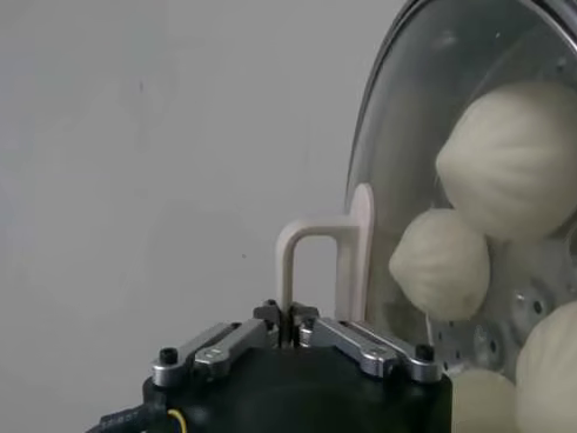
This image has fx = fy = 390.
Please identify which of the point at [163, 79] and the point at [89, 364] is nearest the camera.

I'd say the point at [163, 79].

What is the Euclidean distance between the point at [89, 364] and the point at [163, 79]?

Just about 0.429 meters.

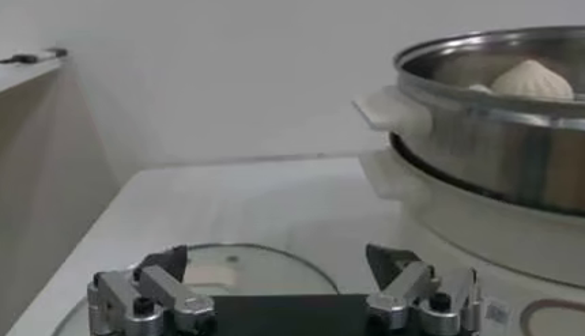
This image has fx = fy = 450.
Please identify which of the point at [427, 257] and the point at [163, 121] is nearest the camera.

I'd say the point at [427, 257].

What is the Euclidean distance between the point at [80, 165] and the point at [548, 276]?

Just about 0.723 meters.

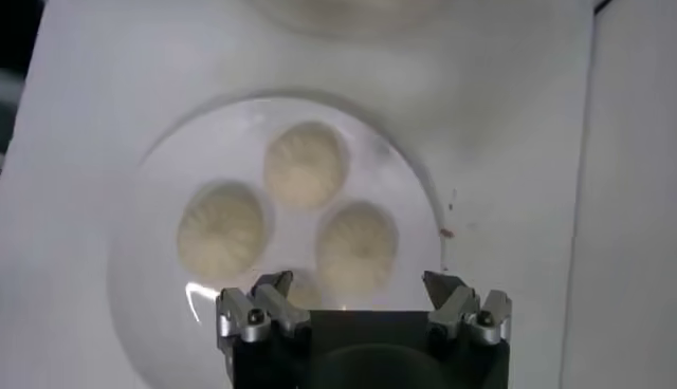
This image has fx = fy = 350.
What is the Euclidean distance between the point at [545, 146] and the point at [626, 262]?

Just about 0.139 meters.

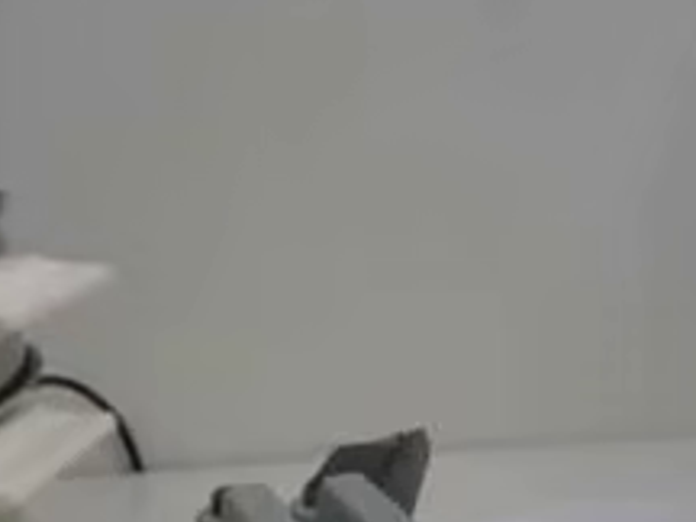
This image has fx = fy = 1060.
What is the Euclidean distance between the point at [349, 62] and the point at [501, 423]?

Just about 0.260 meters.

